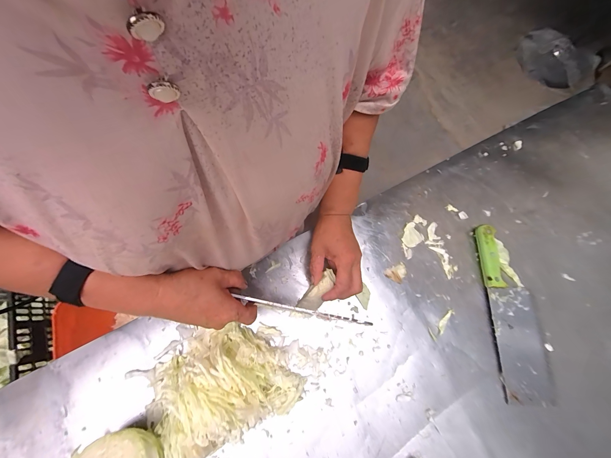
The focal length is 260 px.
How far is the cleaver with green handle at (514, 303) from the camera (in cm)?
44.2
